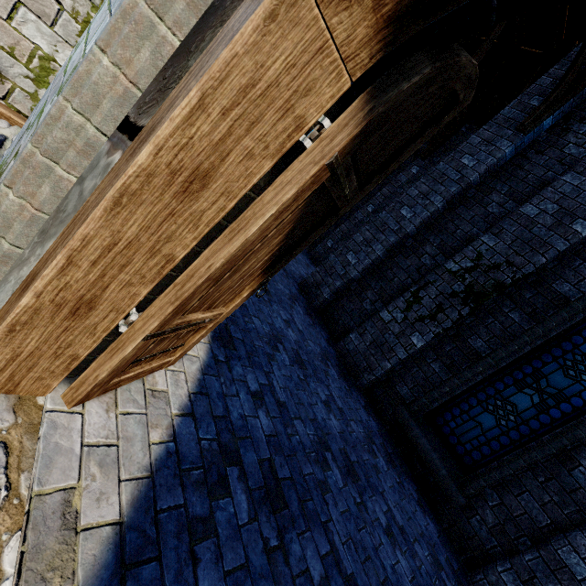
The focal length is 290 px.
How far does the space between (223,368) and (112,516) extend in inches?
58.1

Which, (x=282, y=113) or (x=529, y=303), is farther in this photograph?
(x=529, y=303)

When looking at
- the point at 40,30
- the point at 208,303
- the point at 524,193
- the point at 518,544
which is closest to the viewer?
the point at 208,303

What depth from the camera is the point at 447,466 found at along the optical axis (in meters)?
4.57

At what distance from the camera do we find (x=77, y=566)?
122cm

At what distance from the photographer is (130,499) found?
1.52 meters

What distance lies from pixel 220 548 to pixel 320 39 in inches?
96.6

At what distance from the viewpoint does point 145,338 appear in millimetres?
1393

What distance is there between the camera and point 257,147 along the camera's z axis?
1.05 meters

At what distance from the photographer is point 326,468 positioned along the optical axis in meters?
3.07

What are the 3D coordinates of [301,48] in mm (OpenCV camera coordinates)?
(26, -742, 887)

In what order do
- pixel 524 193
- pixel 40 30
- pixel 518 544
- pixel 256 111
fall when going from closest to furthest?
pixel 256 111 → pixel 40 30 → pixel 518 544 → pixel 524 193

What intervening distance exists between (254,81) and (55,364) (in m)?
1.52

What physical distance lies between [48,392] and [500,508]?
5567 millimetres

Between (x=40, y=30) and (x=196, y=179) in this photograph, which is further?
(x=40, y=30)

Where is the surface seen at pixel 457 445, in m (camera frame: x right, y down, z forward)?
(2.81, 2.61, 5.02)

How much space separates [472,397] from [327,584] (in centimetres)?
418

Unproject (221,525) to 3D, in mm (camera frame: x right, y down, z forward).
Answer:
(-442, 1427, 1801)

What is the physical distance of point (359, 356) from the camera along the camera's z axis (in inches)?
227

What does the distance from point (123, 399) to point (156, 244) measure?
47.9 inches

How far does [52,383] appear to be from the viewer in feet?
4.91

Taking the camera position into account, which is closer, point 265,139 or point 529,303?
point 265,139

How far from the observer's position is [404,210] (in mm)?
6328
